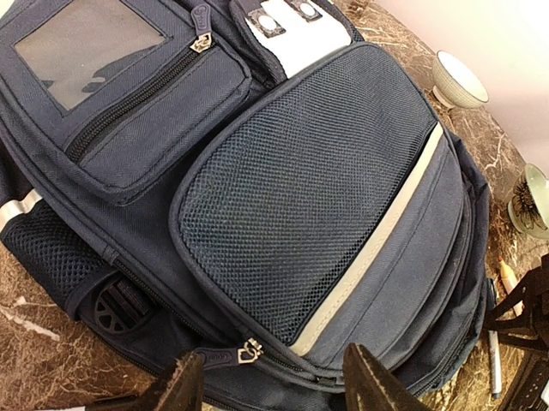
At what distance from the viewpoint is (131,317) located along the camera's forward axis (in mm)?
145

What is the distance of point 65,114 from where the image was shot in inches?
4.91

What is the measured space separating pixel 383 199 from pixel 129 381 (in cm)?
20.4

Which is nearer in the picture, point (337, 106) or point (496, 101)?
point (337, 106)

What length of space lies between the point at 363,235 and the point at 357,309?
4.3 centimetres

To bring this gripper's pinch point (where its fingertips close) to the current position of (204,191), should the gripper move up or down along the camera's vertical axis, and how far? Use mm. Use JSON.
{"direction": "up", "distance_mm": 61}

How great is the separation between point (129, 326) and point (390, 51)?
0.526m

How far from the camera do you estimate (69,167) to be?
0.394 feet

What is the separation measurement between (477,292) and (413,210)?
0.081 metres

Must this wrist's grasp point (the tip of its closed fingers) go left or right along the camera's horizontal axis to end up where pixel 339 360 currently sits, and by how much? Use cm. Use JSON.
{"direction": "right", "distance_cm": 3.6}

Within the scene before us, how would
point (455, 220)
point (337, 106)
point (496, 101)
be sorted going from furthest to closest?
point (496, 101) > point (455, 220) > point (337, 106)

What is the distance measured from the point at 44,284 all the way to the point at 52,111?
0.100 metres

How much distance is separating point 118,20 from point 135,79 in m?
0.053

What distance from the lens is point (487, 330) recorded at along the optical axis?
0.791ft

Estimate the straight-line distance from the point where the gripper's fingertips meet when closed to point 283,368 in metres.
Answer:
0.063

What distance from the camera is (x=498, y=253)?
11.57 inches

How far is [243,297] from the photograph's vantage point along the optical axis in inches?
5.10

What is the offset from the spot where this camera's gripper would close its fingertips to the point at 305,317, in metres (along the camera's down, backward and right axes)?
(0.001, -0.048, 0.017)

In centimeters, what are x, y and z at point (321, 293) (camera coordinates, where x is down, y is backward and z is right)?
(4.5, -14.7, 2.8)

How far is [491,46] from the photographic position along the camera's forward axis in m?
0.443

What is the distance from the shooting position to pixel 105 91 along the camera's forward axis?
0.441ft

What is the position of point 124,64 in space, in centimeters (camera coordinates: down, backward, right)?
(-8.1, -14.2, -8.1)

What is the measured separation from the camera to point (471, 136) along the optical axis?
388 millimetres

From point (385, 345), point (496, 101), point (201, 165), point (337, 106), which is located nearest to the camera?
point (201, 165)

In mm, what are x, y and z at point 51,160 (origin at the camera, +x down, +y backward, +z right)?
(-25, -127, -115)

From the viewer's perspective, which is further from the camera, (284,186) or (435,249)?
(435,249)

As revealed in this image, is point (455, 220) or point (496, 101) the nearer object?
point (455, 220)
